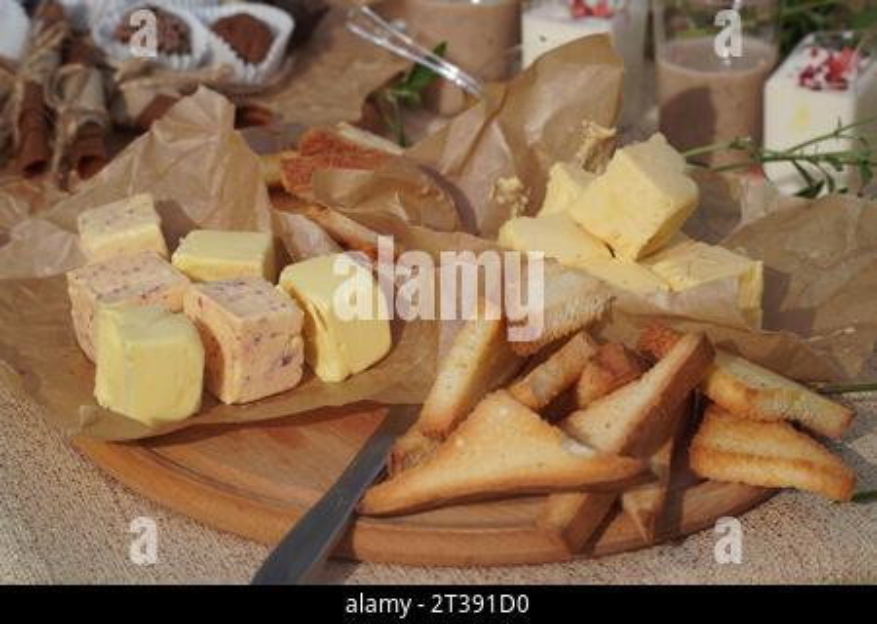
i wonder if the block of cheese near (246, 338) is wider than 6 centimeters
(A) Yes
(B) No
(B)
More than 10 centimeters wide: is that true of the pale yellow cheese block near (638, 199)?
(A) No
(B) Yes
(A)
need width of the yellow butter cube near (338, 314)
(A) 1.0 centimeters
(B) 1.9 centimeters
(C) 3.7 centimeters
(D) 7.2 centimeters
(C)
